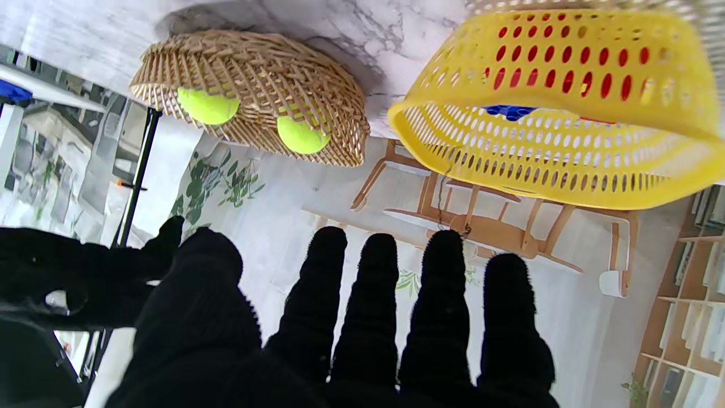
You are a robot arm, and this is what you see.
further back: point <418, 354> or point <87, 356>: Point <87, 356>.
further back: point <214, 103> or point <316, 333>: Point <214, 103>.
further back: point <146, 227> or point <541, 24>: Point <146, 227>.
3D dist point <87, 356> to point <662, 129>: 1774 millimetres.
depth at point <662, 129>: 116 millimetres.
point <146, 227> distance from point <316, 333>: 1370 millimetres.
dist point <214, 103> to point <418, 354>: 357 millimetres.
